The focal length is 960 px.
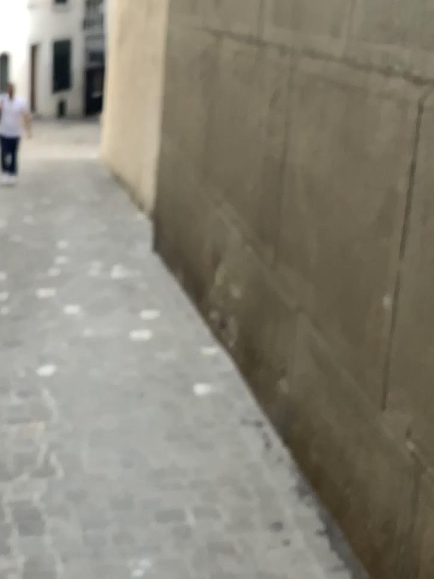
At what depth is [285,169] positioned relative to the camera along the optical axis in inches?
150

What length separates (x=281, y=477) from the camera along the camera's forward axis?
11.4 ft

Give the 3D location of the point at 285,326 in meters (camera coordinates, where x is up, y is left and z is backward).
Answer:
(-0.14, -0.26, -3.76)

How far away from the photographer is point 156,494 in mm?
3302

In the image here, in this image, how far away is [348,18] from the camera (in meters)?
3.04

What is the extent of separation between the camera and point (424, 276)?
2395 millimetres

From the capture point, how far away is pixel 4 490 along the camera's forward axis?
3.30 m

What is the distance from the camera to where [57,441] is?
3766 millimetres

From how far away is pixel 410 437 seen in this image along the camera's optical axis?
97.7 inches

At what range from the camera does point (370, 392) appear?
2.81m
